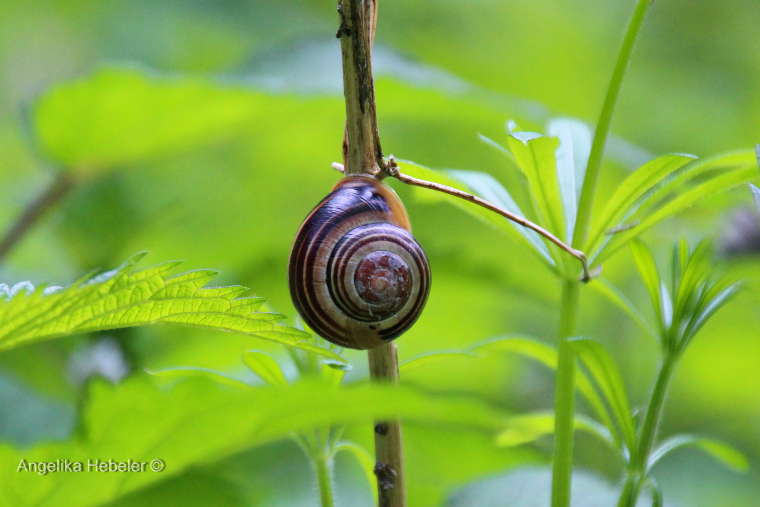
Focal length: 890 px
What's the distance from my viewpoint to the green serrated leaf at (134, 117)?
15.8 centimetres
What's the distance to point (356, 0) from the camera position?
8.8 centimetres
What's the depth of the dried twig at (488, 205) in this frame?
9.5 centimetres
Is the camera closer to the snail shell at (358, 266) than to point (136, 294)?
no
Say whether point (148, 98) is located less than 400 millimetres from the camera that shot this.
yes
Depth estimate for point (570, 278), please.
9.9 centimetres
